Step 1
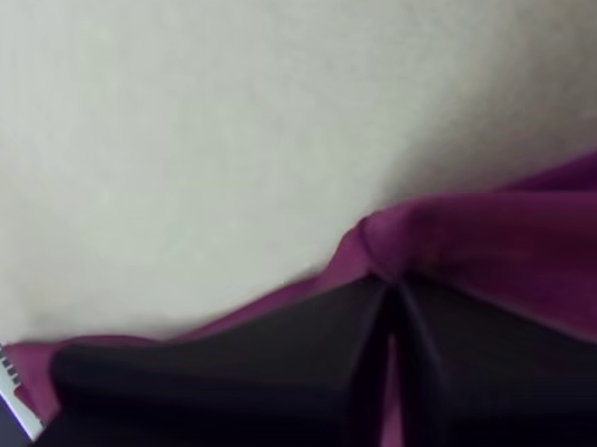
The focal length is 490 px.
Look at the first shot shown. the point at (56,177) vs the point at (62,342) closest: the point at (56,177)
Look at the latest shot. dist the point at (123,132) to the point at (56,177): 0.08 metres
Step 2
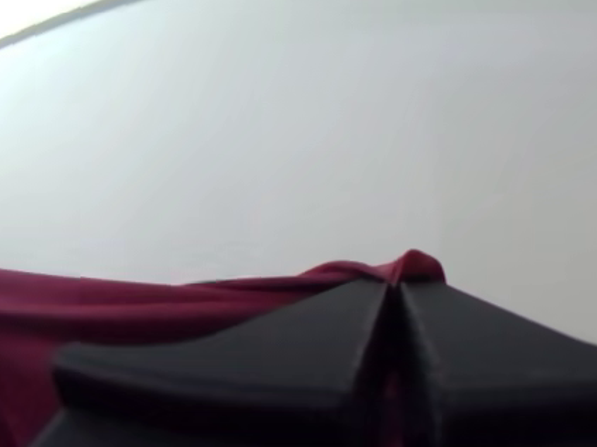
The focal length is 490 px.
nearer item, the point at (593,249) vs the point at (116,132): the point at (593,249)
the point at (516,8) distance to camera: 0.54 metres
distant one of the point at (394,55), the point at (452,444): the point at (394,55)
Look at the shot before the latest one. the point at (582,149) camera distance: 0.09 metres
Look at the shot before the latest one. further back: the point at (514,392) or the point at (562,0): the point at (562,0)
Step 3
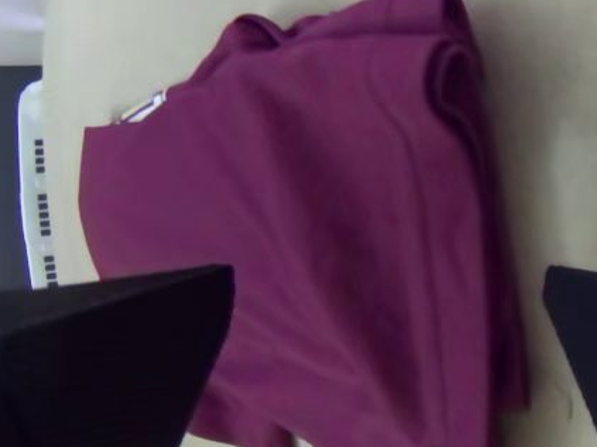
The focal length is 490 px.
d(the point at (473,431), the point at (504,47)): 0.12 metres
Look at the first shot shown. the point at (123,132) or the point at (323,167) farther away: the point at (123,132)
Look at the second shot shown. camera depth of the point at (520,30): 0.53 metres
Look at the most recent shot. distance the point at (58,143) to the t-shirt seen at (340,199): 0.54 metres
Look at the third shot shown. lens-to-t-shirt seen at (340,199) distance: 0.16 metres
